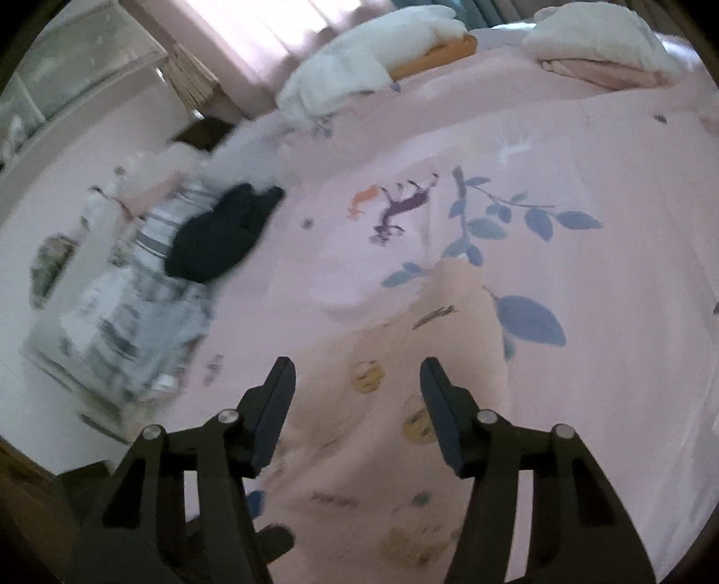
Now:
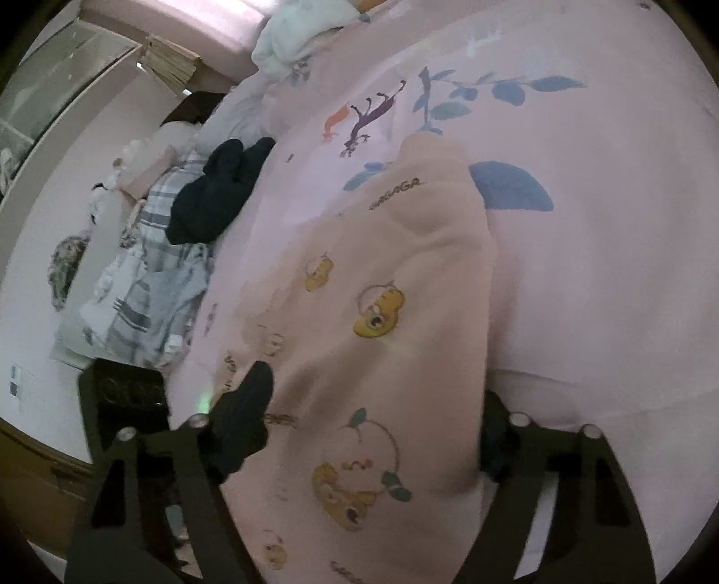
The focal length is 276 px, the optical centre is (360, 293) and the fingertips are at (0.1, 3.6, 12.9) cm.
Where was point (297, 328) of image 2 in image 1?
[349, 425]
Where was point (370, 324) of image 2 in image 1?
[420, 433]
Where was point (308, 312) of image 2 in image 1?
[359, 411]
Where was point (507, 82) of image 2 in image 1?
[537, 209]
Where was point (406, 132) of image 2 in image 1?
[443, 240]
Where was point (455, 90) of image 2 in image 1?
[491, 206]
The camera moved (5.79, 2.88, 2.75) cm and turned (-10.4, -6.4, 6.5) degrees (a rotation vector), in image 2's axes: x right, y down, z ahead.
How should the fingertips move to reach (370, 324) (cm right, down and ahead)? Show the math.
Same point in image 1: (420, 433)
Lens distortion: too large to triangulate
Estimated depth ≈ 11.0 cm
Right of the camera = (x − centre x) × depth ÷ focal length = (370 − 360) × 11.0 ÷ 276 = 0.4 cm
Down from the camera = (y − centre y) × depth ÷ focal length = (324 − 293) × 11.0 ÷ 276 = 1.2 cm
From the fingertips = (right, down, depth) − fingertips = (0.4, 1.2, 11.0) − (0.1, 3.6, 12.9) = (0.3, -2.4, -1.9) cm
Would the fingertips close on that exact spot? no
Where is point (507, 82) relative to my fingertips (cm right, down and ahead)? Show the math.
Same point in image 1: (537, 209)
Lens distortion: too large to triangulate
Estimated depth ≈ 13.2 cm
Right of the camera ≈ 10.5 cm
Down from the camera ≈ -15.0 cm
From the fingertips = (right, down, depth) − fingertips = (10.5, -15.0, 13.2) − (0.1, 3.6, 12.9) = (10.4, -18.6, 0.3) cm
Would the fingertips close on that exact spot? no
